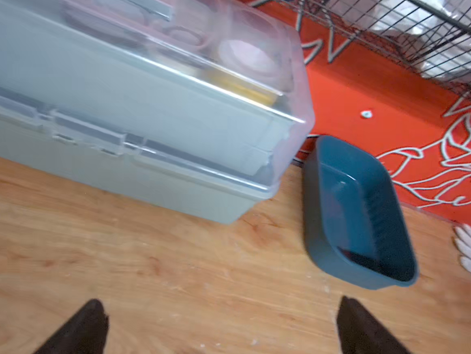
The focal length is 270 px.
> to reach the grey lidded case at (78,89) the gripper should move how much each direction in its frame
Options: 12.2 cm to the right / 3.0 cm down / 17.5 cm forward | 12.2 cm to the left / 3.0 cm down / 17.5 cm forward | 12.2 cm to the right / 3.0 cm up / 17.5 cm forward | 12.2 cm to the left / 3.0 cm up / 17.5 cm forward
12.2 cm to the left / 3.0 cm up / 17.5 cm forward
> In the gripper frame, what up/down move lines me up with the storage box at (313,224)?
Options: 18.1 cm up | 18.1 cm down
18.1 cm down
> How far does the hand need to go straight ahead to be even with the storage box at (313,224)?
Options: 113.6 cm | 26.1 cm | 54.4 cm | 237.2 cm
26.1 cm
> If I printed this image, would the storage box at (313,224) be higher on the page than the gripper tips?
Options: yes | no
yes
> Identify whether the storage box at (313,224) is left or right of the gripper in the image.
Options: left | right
right
